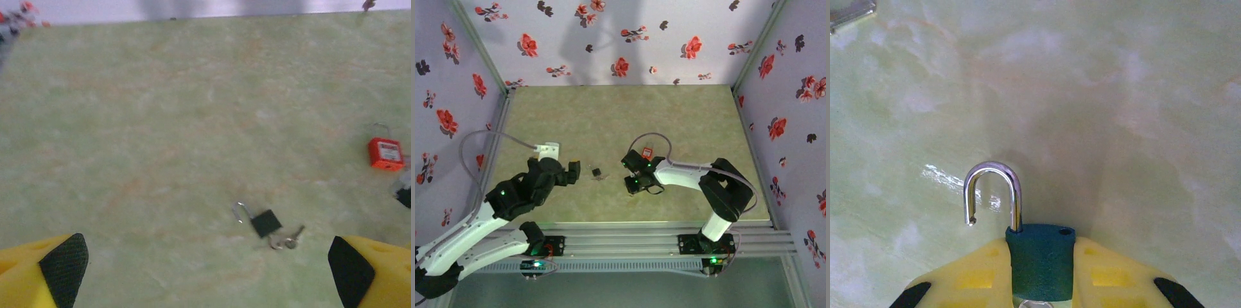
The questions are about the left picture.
> After going 100 millimeters forward, am I still short of the red padlock at x=385, y=154?
Yep
> After going 360 millimeters forward, am I still short of the key at x=294, y=237?
Nope
> After going 280 millimeters forward, am I still short of the black padlock at x=266, y=222?
Nope
> How far is the red padlock at x=385, y=154 laterally from where the fingertips are? Measure in millimeters.
right by 267
> The key at x=294, y=237: lateral and vertical shift needed to align the TCP? Measure in millimeters.
right by 112 / down by 184
